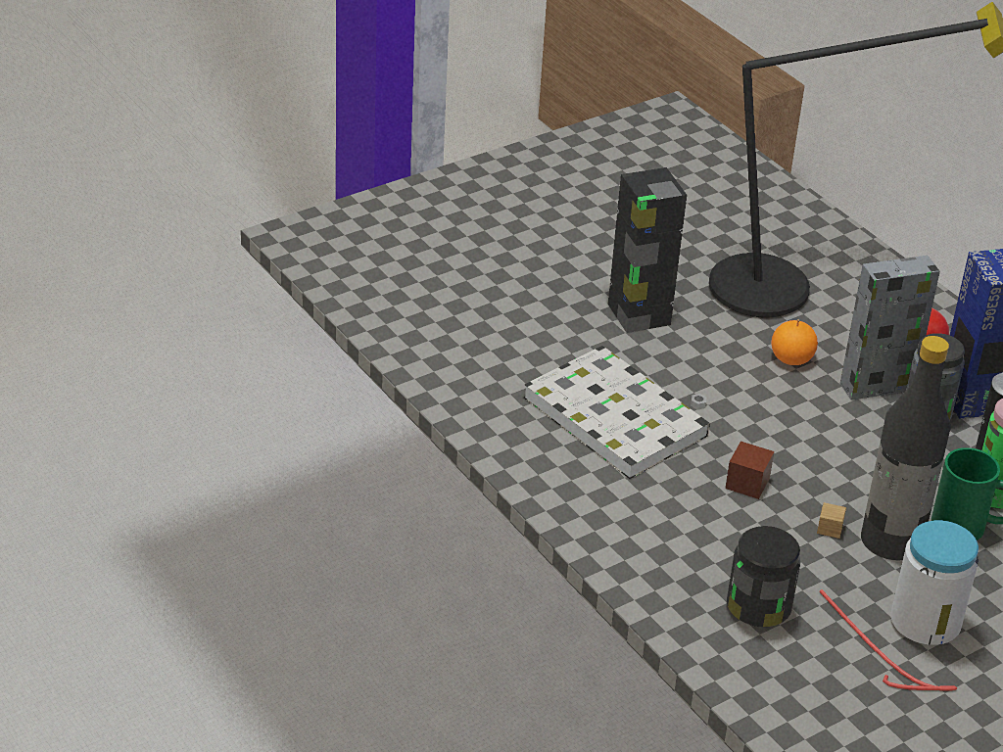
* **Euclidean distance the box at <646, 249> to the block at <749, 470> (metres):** 0.36
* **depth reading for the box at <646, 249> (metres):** 2.80
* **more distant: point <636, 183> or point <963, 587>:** point <636, 183>
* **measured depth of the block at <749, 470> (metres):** 2.60
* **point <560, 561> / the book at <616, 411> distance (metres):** 0.26
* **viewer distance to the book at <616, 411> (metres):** 2.71
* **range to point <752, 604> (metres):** 2.42
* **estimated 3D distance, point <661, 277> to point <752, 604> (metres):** 0.58
